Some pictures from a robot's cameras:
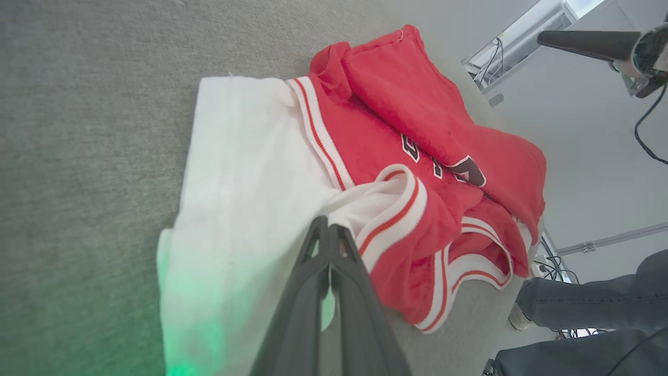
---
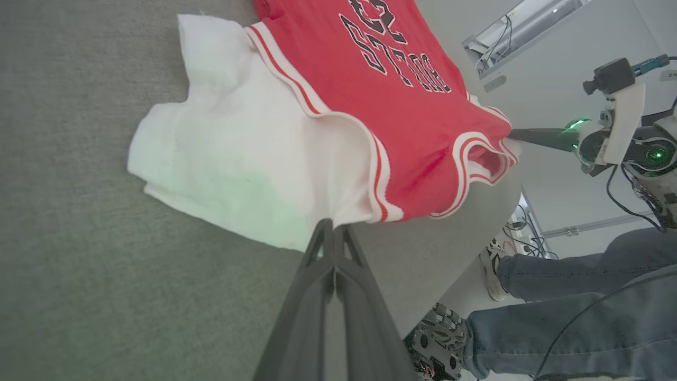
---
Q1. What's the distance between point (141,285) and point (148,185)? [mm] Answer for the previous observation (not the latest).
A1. 38 mm

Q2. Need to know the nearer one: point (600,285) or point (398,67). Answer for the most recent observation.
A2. Point (398,67)

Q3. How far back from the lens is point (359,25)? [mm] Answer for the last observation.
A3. 274 mm

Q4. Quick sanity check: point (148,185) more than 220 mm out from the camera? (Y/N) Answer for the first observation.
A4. N

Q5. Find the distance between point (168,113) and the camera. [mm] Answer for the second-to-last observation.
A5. 119 mm

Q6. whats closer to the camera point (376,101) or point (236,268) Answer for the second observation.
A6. Point (236,268)

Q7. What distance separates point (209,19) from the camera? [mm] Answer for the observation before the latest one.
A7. 160 mm

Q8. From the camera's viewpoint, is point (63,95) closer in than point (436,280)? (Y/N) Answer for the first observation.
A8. Y

